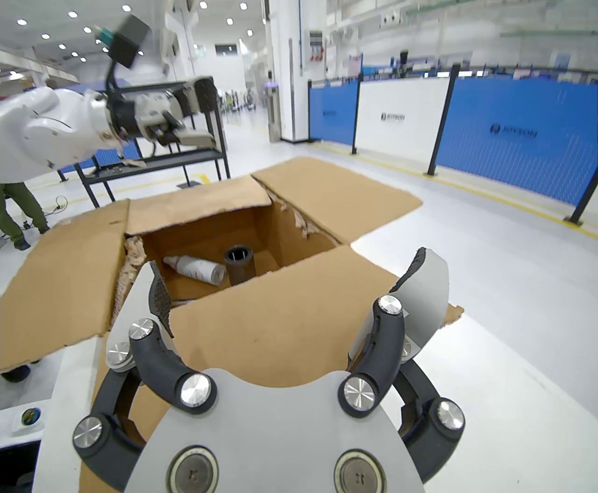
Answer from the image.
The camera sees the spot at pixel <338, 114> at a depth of 3.65 meters.
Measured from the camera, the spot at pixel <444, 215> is 1.80 meters away.
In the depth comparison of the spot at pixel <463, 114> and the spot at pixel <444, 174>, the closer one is the spot at pixel <463, 114>.
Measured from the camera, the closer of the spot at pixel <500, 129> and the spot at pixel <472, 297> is the spot at pixel <472, 297>.
